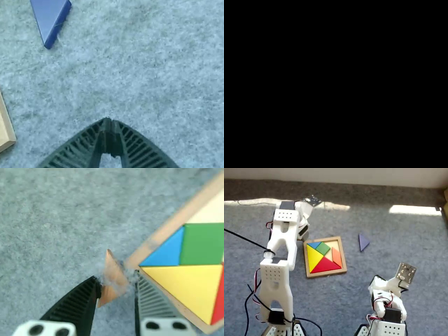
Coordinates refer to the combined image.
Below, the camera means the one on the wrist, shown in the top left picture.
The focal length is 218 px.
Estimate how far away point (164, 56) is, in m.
0.164
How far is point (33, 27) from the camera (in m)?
0.203
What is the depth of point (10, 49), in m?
0.201
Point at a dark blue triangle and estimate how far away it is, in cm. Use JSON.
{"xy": [49, 12], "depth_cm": 19.1}
